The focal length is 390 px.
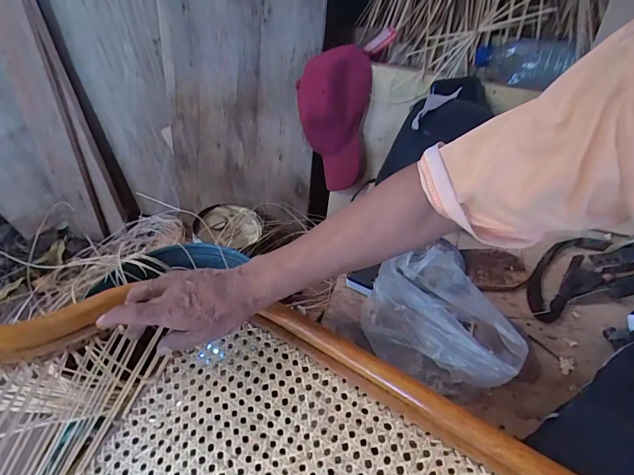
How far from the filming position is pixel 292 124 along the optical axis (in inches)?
34.94

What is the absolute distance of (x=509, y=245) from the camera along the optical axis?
0.36 meters

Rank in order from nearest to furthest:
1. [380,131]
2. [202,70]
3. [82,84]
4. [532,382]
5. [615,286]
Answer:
[532,382] → [615,286] → [380,131] → [202,70] → [82,84]

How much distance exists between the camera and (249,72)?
86.0cm

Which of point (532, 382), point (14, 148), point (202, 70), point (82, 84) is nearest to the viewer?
point (532, 382)

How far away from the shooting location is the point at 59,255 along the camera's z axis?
48.88 inches

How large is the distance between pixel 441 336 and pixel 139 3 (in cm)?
93.6

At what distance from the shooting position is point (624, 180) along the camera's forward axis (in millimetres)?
243

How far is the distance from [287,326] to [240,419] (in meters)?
0.11

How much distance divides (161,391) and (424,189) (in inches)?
13.80

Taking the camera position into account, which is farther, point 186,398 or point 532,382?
point 532,382

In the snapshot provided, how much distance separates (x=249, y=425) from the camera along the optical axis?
0.40m

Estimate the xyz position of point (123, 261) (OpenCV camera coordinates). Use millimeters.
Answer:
(-311, 39, 621)

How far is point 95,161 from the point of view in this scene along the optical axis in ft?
3.73

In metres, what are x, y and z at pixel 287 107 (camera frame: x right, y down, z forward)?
(-0.068, -0.298, 0.886)

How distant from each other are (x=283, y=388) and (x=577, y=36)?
701mm

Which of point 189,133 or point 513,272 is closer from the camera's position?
point 513,272

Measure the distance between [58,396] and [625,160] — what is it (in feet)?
1.99

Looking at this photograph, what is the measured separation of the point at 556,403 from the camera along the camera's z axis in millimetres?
468

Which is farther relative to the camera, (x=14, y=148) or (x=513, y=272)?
(x=14, y=148)

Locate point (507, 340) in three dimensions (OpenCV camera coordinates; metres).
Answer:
(0.212, 0.115, 0.431)

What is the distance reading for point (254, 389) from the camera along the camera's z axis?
42.1cm

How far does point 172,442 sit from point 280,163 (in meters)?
0.65
